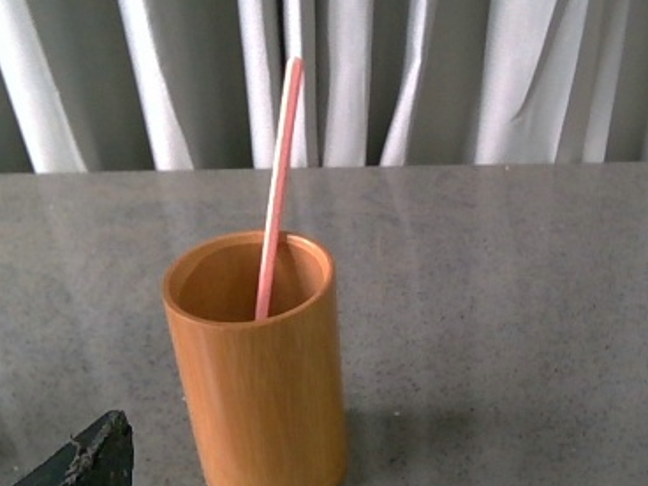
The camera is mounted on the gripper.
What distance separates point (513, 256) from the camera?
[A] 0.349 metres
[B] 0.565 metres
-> B
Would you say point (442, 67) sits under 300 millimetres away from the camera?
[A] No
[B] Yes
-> A
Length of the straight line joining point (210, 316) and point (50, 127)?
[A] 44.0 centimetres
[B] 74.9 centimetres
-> A
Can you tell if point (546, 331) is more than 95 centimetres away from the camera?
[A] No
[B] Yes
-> A
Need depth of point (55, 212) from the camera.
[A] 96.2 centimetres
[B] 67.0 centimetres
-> B
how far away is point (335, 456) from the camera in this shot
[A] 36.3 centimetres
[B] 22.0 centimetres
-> A
